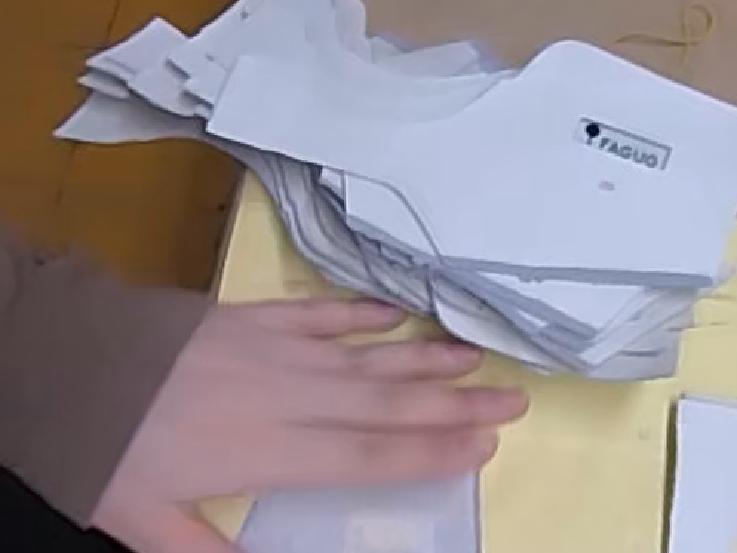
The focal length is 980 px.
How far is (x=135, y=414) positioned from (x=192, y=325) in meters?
0.036

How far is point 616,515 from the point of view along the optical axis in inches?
13.77

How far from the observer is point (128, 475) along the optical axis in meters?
0.323

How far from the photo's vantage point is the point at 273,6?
1.307 feet

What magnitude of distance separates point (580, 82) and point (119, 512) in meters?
0.216

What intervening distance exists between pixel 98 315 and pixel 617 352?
0.568 feet

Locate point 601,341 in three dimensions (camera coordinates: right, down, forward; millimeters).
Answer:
(78, 21, 332)

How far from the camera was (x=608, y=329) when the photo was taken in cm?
33.2

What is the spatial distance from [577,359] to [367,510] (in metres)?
0.089

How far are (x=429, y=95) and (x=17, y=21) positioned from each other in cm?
104.8

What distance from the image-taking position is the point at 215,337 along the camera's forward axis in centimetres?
33.9

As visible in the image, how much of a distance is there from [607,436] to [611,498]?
2.1 centimetres

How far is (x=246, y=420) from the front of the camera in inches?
12.92

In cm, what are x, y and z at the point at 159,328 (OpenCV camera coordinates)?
(-6.9, 1.6, 33.4)

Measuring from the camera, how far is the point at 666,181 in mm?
347

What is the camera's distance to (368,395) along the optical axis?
0.339m

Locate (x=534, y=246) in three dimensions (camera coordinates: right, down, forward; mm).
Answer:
(57, -11, 337)

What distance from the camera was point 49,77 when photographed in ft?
4.082
